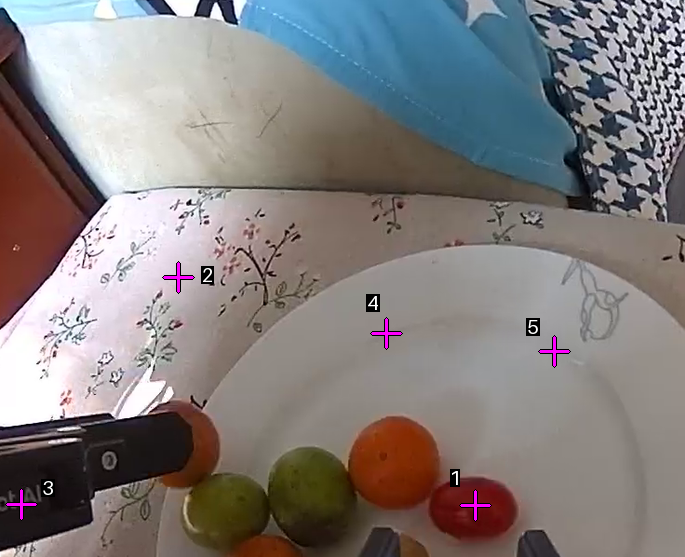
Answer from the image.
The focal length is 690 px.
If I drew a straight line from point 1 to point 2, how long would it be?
around 22.8 centimeters
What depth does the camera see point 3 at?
around 12.7 centimeters
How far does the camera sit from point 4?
around 26.7 centimeters
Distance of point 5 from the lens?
around 23.0 centimeters
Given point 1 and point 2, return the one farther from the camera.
point 2
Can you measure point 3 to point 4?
around 16.6 centimeters
